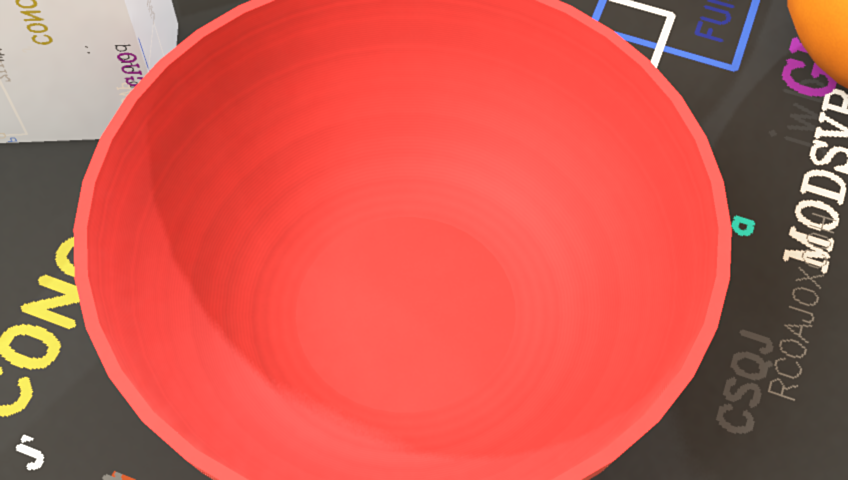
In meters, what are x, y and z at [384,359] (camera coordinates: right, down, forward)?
(-0.011, 0.032, 0.299)

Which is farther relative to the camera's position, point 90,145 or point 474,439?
point 90,145

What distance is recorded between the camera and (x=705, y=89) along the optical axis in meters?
0.353

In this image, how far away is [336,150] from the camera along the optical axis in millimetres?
324

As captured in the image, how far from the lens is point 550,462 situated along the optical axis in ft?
0.859

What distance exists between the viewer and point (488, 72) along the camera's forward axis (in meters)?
0.316

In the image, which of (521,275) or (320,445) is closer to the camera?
(320,445)

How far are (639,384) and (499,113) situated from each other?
0.308 ft

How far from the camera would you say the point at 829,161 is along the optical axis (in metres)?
0.338

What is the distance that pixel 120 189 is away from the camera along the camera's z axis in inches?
10.91

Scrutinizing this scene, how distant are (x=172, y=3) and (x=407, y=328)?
14.7 centimetres

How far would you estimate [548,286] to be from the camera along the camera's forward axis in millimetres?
309

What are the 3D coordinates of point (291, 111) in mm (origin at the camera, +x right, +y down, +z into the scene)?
(-38, -37, 316)

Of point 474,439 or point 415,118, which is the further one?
point 415,118

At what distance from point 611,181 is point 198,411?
0.125 meters

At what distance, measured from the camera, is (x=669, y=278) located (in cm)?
27.9

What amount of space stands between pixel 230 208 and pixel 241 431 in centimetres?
6.8

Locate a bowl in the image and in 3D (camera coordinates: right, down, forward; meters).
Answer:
(402, 243), at (-0.006, 0.001, 0.318)
